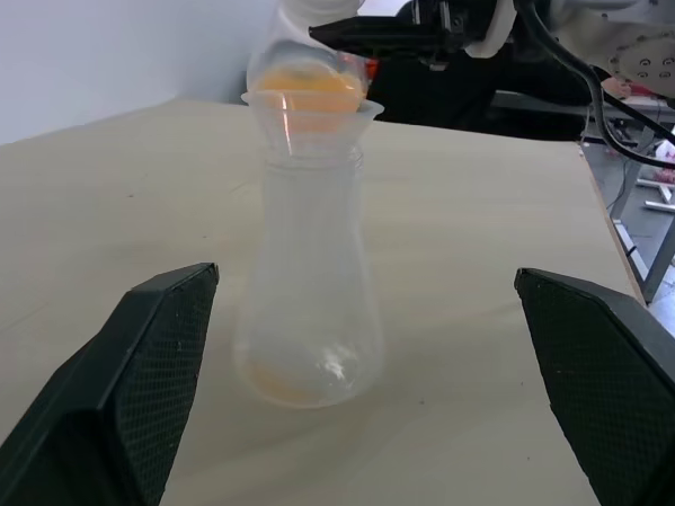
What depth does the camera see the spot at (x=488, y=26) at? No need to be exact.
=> Close to 261 millimetres.
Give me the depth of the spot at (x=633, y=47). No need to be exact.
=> Estimated at 268 millimetres.
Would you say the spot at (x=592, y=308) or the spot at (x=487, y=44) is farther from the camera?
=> I think the spot at (x=487, y=44).
